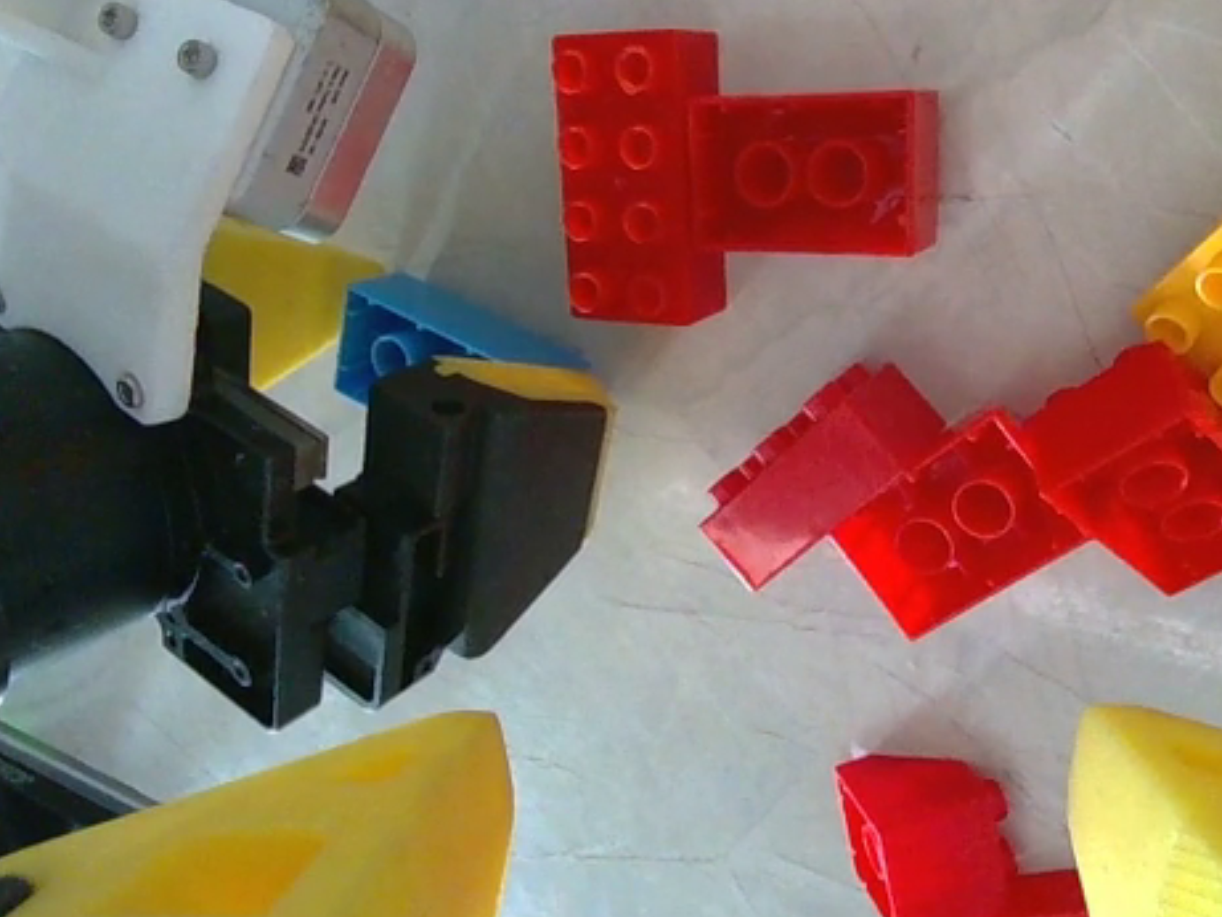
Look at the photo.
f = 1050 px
**Question:** In a mirrored copy of this image, which would be further left, the red lego near <796, 170> or the blue brick near <406, 322>?
A: the blue brick
B: the red lego
**Answer:** B

**Question:** Scanning the picture right to left like Arabic text, which would you reach first, the blue brick near <406, 322> or the red lego near <796, 170>?
A: the red lego
B: the blue brick
**Answer:** A

